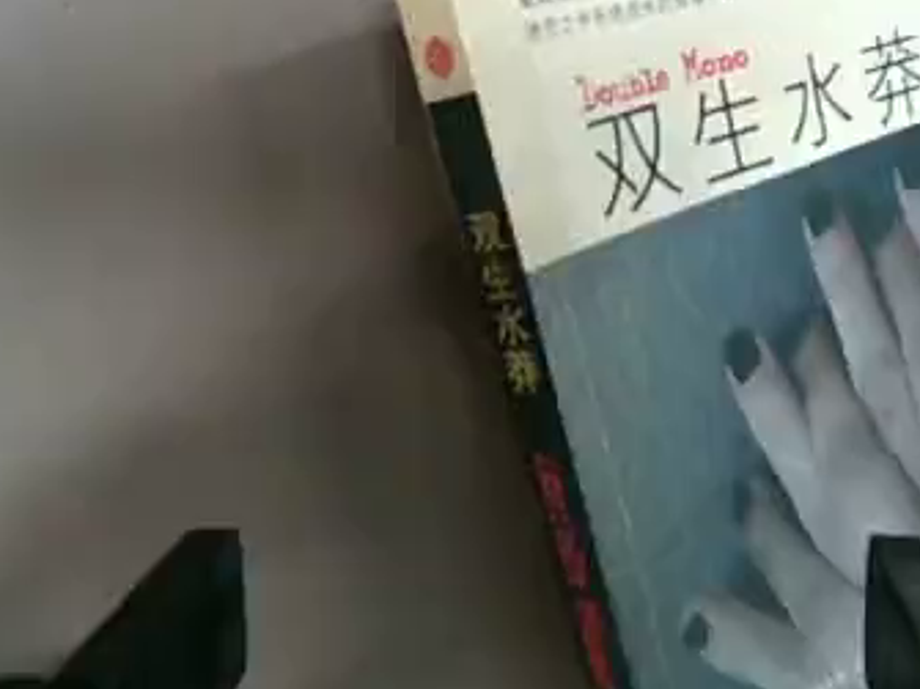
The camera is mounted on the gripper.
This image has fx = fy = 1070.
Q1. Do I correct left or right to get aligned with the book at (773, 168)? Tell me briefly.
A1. With respect to the fingers, the book at (773, 168) is located on the right.

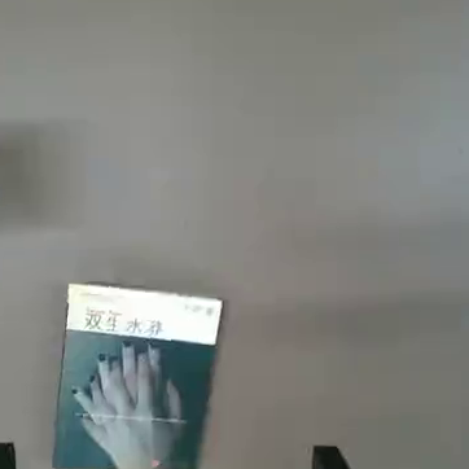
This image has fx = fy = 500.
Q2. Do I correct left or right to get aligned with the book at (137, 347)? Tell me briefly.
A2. With respect to the fingers, the book at (137, 347) is located on the left.

